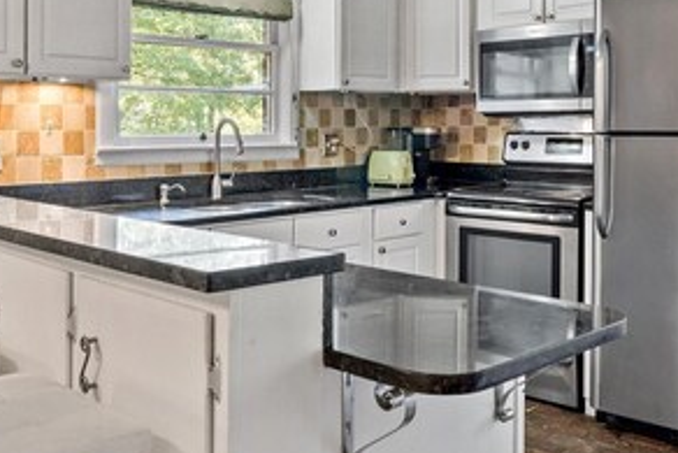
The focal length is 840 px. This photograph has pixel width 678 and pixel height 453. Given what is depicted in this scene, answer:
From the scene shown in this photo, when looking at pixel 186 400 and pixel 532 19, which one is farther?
pixel 532 19

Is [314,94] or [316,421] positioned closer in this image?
[316,421]

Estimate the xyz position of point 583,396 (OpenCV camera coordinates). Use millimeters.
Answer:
(1076, 738, 3764)

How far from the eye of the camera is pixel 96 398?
1587mm

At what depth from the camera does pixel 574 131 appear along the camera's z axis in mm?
4175

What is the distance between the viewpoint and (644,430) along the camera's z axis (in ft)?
11.4

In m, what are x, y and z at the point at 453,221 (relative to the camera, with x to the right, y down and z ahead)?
(0.57, -0.03, 4.15)

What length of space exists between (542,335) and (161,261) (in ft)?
2.09

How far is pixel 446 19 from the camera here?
438 centimetres

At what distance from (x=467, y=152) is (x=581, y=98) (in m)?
0.98

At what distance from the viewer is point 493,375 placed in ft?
4.08

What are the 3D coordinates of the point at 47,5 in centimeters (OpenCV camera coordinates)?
(-104, -79, 295)

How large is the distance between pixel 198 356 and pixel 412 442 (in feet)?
1.60

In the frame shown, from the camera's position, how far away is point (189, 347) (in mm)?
1338

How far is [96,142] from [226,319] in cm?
243

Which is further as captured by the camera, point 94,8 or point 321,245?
point 321,245

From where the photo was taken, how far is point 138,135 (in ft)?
12.1

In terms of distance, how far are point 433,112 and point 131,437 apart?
3776 millimetres

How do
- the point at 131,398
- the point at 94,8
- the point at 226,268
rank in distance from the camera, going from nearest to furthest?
the point at 226,268
the point at 131,398
the point at 94,8

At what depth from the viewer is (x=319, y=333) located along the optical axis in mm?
1384

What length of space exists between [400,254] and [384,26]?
121 centimetres

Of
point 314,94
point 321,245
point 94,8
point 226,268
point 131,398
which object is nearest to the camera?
point 226,268

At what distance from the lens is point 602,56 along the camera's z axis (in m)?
3.41
